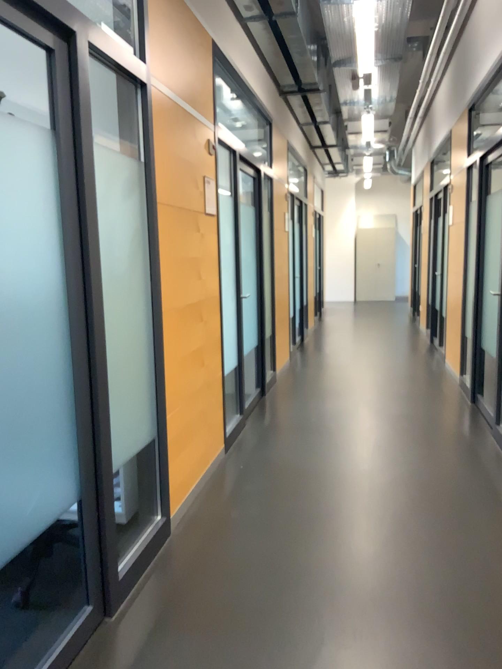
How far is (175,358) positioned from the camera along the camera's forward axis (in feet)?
9.25

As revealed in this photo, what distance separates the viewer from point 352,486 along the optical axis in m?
3.21

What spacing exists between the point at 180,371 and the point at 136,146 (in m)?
1.11

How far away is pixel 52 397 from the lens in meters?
1.79

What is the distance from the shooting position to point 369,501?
3.01 meters

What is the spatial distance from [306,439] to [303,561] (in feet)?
5.26

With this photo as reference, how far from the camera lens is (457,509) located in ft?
9.50

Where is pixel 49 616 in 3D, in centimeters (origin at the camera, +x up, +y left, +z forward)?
(-106, 76, 211)

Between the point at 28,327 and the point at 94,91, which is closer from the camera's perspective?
the point at 28,327

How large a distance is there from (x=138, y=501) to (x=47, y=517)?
3.65 ft

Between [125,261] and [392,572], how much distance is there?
1.73m

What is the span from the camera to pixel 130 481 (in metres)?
2.80

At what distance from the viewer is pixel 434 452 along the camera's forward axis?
3711 millimetres

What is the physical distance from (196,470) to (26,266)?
1895 millimetres

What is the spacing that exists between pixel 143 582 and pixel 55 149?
1.71 m

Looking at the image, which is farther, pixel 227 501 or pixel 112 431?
pixel 227 501

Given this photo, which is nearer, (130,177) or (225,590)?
(225,590)

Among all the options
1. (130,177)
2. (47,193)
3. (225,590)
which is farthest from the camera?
(130,177)

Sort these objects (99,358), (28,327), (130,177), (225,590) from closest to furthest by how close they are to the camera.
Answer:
1. (28,327)
2. (99,358)
3. (225,590)
4. (130,177)

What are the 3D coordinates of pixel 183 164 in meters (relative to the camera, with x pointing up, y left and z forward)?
(0.86, 0.35, 2.89)

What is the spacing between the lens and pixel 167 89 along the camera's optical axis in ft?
8.85

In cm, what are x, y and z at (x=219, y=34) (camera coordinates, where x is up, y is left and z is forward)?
(186, 20, 350)

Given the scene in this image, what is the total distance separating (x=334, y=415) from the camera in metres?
4.57
